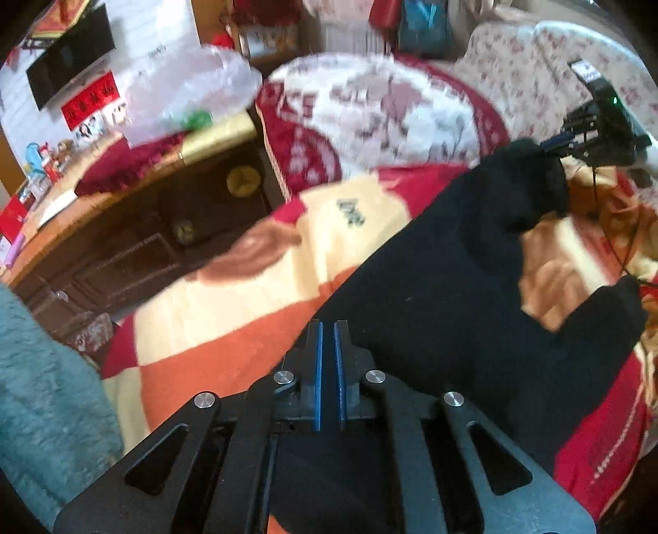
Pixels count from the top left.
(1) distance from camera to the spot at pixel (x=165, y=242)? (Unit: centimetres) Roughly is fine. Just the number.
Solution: 56
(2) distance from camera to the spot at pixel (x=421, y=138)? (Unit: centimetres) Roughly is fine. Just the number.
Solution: 36
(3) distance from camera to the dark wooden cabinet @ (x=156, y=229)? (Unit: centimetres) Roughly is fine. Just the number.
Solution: 52
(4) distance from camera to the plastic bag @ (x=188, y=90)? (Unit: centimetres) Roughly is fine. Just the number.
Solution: 40
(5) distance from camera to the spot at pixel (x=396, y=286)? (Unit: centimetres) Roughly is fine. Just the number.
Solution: 19
